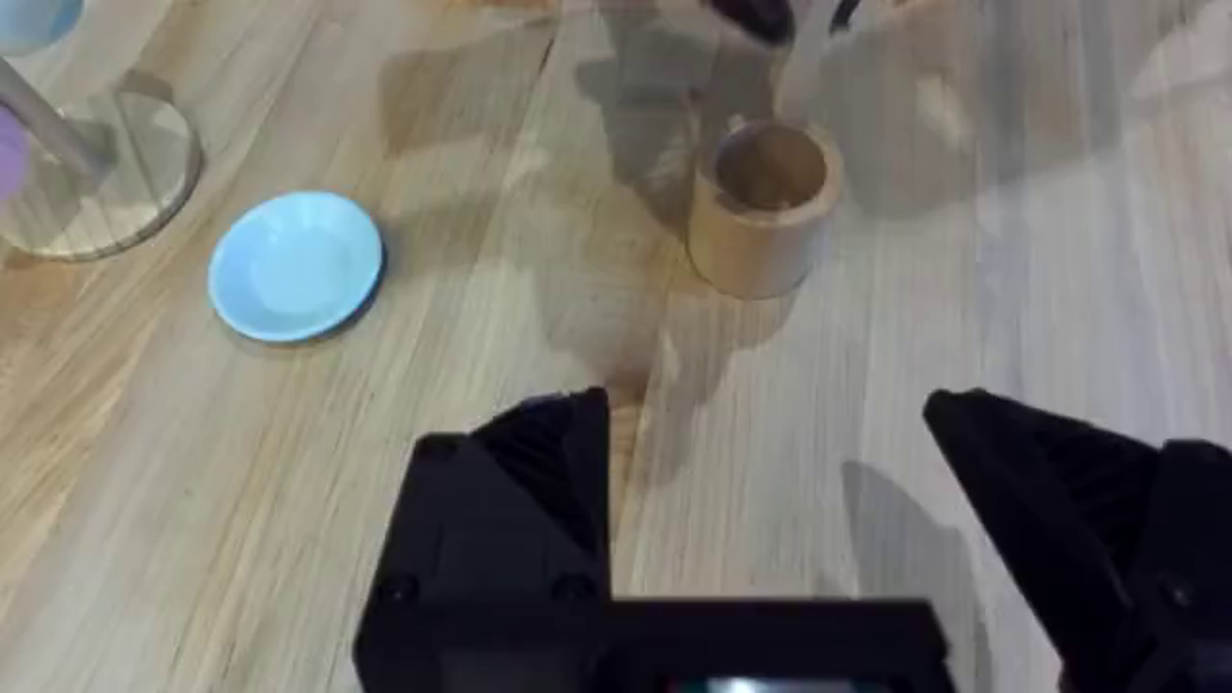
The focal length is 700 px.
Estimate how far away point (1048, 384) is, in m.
0.297
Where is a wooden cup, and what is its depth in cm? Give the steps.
Pixel: (772, 172)
Endpoints: (745, 296), (780, 122)
Size in the image = √((780 − 745)² + (296 − 122)²) = 177 px
Physical size ≈ 7.4 cm
Depth = focal length × physical size ÷ size in the image = 700 × 7.4 ÷ 177 = 29.3 cm
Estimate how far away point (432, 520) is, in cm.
15.4
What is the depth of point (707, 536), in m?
0.276
